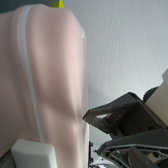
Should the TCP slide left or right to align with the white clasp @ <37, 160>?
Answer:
left
